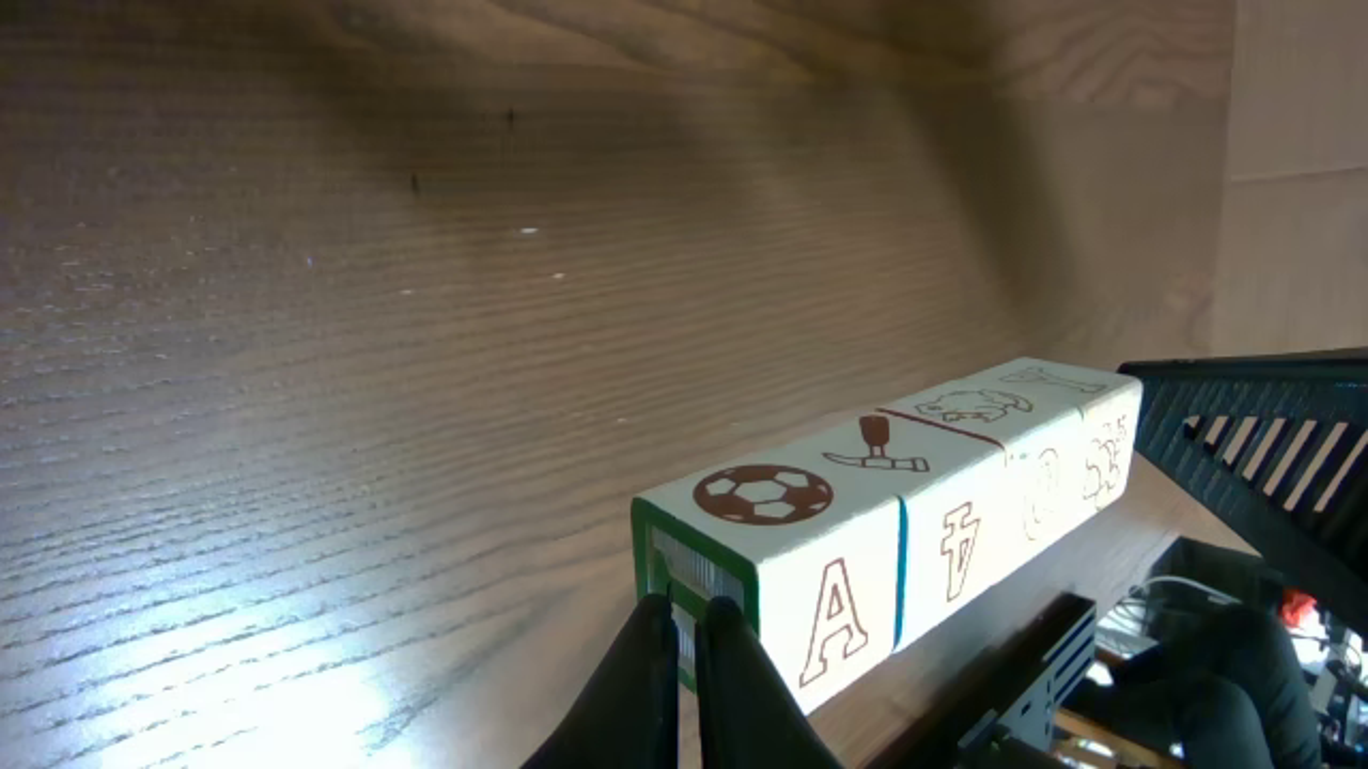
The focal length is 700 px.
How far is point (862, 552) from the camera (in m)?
0.102
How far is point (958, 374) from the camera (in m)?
0.413
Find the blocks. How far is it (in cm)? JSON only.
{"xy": [920, 532], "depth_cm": 11.0}
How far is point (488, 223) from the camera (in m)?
0.216
